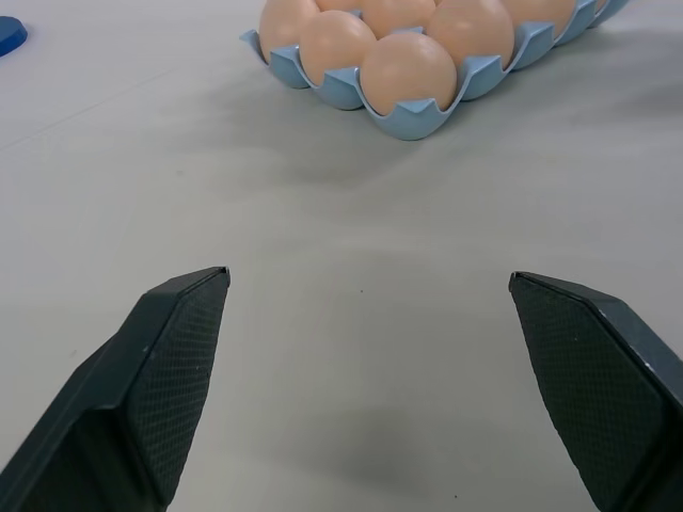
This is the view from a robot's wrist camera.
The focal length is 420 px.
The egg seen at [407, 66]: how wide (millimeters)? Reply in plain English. From the image, the width of the egg seen at [407, 66] is estimated at 32mm.
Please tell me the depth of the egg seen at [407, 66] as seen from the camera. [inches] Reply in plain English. The distance between the lens and the egg seen at [407, 66] is 7.5in.
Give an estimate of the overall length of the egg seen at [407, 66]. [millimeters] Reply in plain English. The real-world length of the egg seen at [407, 66] comes to approximately 46mm.
